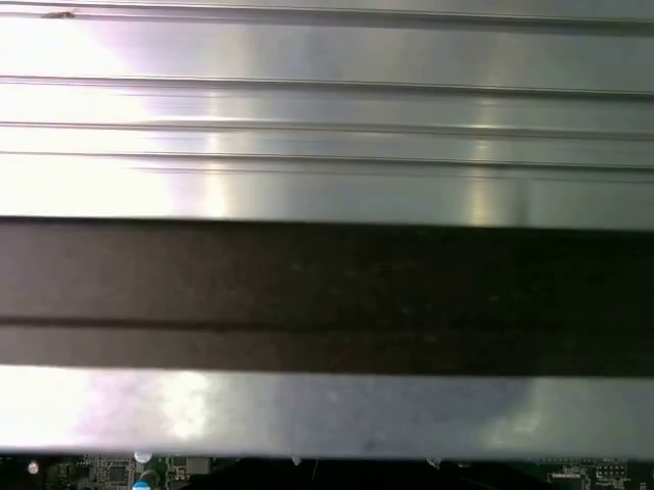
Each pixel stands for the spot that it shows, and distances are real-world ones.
The distance from the point at 130,476 to the point at 559,472 is 19.0 cm.
The distance between the lens and the point at 156,459 is 17.5 cm.
The range from the camera to the point at 559,472 is 17.9 cm.
The range from the camera to the point at 109,467 is 17.5 cm.
The depth of the point at 115,467 is 17.4 cm.
